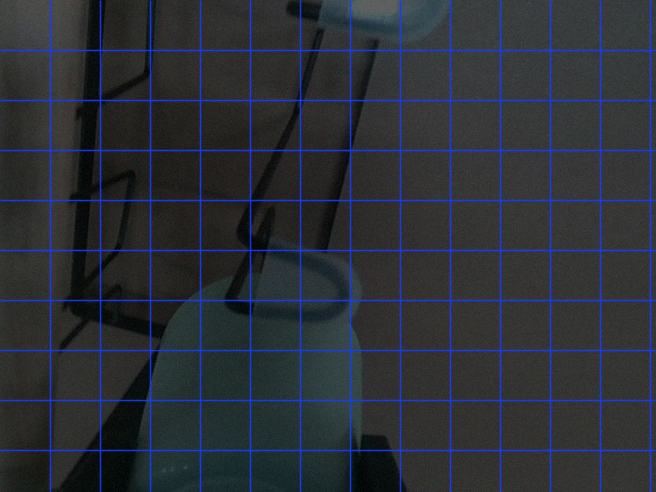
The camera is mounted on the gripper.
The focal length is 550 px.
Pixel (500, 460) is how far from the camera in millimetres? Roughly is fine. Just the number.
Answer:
321
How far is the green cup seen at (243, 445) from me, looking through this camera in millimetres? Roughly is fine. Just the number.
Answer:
124
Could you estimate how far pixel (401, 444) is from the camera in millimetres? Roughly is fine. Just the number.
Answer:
322
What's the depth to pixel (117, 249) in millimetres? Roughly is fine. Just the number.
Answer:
287
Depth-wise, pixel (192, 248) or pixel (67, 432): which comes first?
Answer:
pixel (192, 248)
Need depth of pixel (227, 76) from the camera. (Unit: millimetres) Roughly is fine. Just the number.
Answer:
259
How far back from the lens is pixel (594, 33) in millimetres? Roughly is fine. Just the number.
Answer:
246
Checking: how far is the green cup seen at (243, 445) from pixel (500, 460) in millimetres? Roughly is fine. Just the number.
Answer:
242
